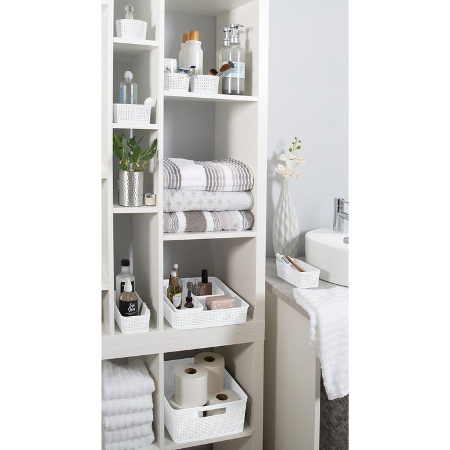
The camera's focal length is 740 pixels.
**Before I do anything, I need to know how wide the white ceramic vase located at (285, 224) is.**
9 centimeters

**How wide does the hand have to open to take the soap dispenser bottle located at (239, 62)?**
7 centimeters

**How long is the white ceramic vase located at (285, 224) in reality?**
28 centimeters

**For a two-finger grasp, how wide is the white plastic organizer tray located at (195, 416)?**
26 centimeters

